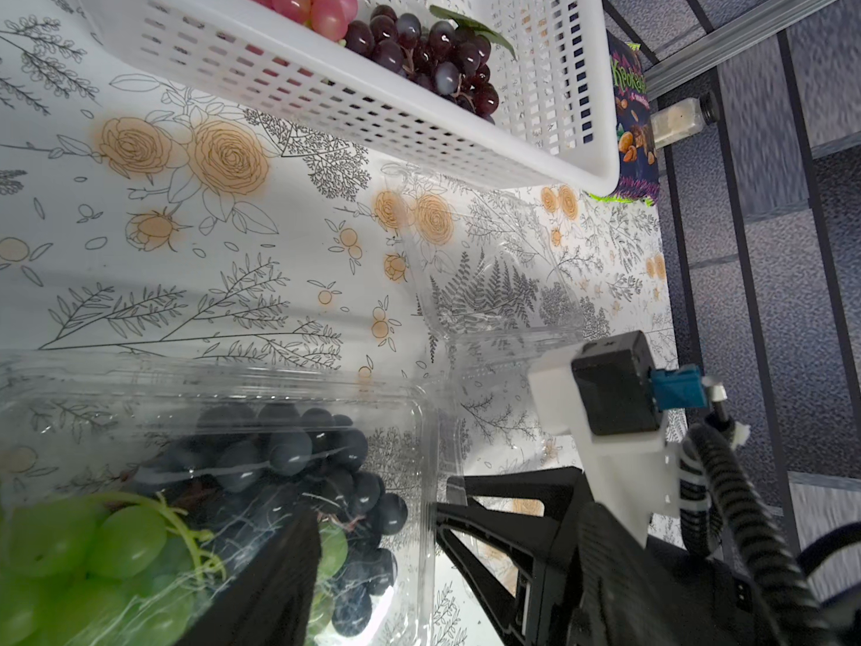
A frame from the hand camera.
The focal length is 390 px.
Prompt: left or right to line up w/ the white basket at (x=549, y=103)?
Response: right

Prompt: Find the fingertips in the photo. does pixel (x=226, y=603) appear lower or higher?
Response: lower

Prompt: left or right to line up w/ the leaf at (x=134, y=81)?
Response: left

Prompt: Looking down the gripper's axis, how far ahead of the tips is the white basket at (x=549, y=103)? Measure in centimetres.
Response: approximately 31.4 centimetres

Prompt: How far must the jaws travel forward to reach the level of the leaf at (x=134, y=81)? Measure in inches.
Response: approximately 6.2 inches

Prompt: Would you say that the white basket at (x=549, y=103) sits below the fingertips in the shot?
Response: no

